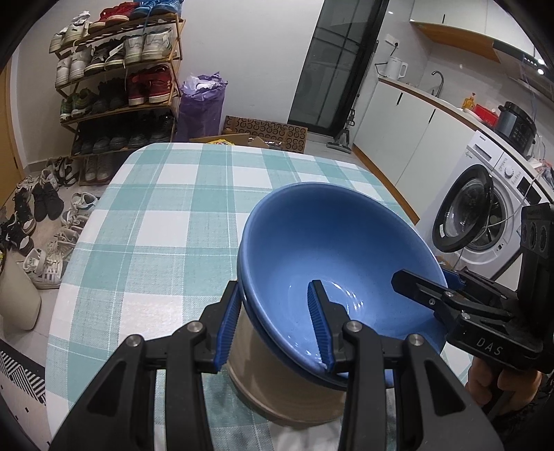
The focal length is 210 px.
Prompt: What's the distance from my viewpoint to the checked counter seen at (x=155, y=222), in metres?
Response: 0.29m.

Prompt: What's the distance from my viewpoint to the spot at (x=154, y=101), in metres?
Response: 0.69m.

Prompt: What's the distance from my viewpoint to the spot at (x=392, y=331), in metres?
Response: 0.15m.

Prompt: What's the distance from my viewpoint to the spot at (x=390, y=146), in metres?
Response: 1.49m.

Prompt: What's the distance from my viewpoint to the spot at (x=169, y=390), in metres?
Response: 0.04m.

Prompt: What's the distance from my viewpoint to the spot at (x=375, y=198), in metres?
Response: 0.50m.

